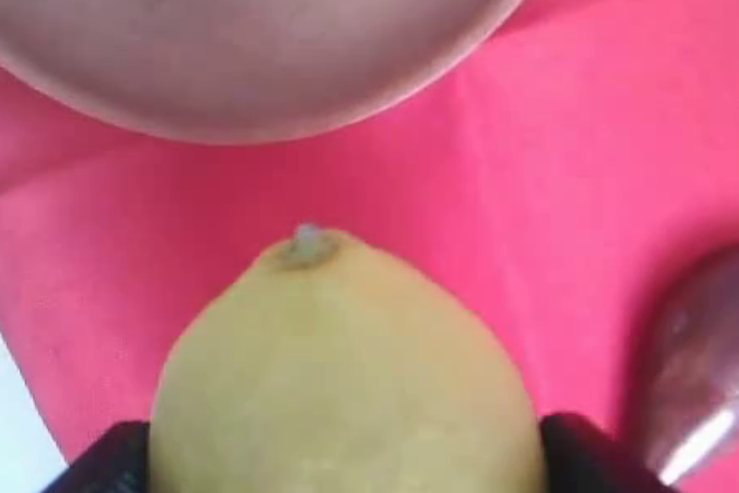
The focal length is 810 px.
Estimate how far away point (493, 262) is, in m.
0.20
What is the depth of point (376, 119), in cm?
18.6
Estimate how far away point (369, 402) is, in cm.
9.5
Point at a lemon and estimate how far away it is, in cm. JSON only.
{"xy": [348, 465], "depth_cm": 9.4}
